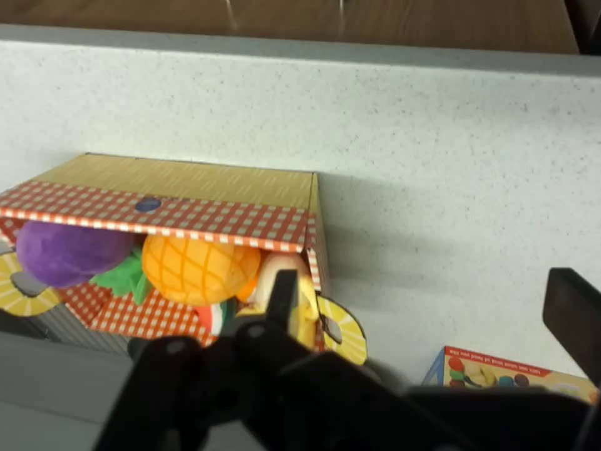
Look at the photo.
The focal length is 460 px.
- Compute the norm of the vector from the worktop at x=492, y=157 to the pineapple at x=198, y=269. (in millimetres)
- Approximately 241 mm
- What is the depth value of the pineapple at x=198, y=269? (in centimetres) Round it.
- Approximately 37 cm
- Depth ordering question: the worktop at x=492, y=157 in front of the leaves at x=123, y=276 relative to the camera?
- Yes
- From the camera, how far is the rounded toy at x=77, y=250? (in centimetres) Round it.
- Approximately 38 cm
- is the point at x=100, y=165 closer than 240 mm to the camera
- No
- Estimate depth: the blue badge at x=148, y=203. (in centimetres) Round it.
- Approximately 36 cm
